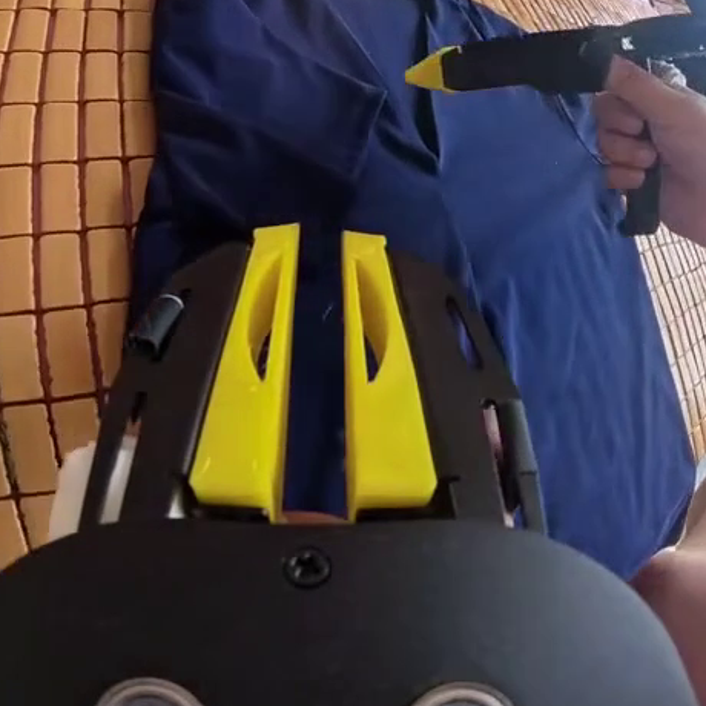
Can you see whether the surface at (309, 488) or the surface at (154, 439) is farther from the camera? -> The surface at (309, 488)
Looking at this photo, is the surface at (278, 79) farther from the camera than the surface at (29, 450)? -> Yes
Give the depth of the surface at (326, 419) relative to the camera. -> Roughly 257 millimetres
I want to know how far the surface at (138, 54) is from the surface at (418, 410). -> Roughly 306 millimetres
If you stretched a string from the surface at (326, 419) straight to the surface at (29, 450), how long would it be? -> Roughly 163 millimetres
